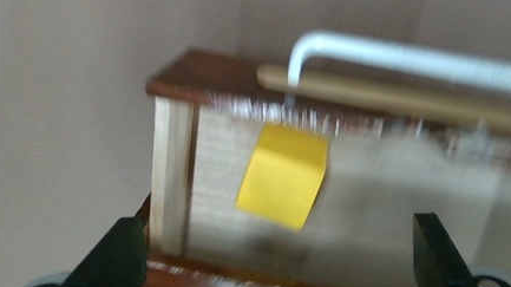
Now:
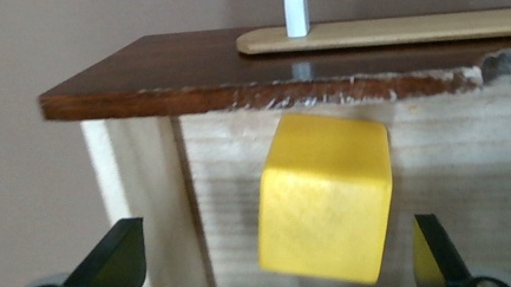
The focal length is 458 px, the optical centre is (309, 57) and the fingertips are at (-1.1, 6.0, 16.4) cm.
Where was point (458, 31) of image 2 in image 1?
[380, 96]
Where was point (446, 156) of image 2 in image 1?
[357, 167]
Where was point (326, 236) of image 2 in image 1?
[280, 197]
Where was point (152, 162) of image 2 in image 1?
[181, 131]
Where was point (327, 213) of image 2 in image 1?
[284, 183]
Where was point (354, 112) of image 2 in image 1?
[314, 130]
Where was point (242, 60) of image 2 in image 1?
[259, 87]
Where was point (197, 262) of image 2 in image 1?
[183, 201]
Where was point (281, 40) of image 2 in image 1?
[282, 80]
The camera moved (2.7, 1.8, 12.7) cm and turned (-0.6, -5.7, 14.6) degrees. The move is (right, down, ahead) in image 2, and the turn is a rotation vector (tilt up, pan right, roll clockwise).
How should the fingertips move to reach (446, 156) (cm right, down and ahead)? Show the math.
Match in image 1: (357, 167)
Lens distortion: small, but the point shifts too little to triangulate reliably
Depth by eye ≈ 21.1 cm
Right of the camera = (x − centre x) × depth / focal length = (446 − 309) × 21.1 / 458 = 6.3 cm
Down from the camera = (y − centre y) × depth / focal length = (156 − 57) × 21.1 / 458 = 4.6 cm
Offset = (right, down, depth) − fingertips = (6.3, 4.6, 21.1) − (-1.1, 6.0, 16.4) = (7.4, -1.4, 4.7) cm
Would closing now pinch that exact spot? no
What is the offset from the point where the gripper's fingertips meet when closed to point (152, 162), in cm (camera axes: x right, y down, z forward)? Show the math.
Match in image 1: (181, 131)
Lens distortion: small
Without the rotation = (181, 131) rotated by (0.6, 5.7, -14.6) degrees = (250, 148)
Parallax in x = 250 − 152 = 98 px
Pixels from centre = 250 − 309 = -59 px
Depth = (focal length × move right − pixels from centre × move ahead) / parallax = (458 × 2.7 − (-59) × 12.7) / 98 = (1236.6 − (-749.3)) / 98 = 1985.9 / 98 = 20.3 cm
Right of the camera = (x − centre x) × depth / focal length = (152 − 309) × 20.3 / 458 = -7.0 cm
Down from the camera = (y − centre y) × depth / focal length = (162 − 57) × 20.3 / 458 = 4.7 cm
Offset = (right, down, depth) − fingertips = (-7.0, 4.7, 20.3) − (-1.1, 6.0, 16.4) = (-5.9, -1.3, 3.9) cm
Would closing now pinch that exact spot? no
